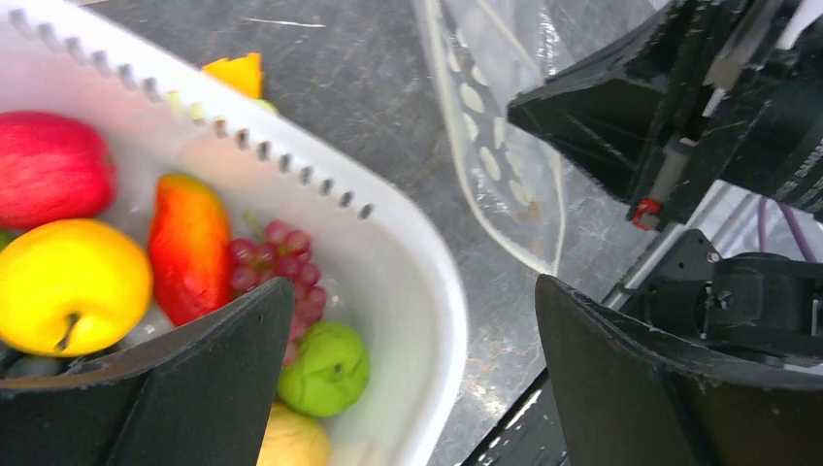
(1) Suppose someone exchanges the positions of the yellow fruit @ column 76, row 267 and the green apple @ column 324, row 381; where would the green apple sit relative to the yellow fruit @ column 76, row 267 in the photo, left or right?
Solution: Left.
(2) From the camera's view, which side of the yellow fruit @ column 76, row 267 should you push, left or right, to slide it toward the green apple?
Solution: Left.
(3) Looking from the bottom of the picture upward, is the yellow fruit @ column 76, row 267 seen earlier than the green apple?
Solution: No.
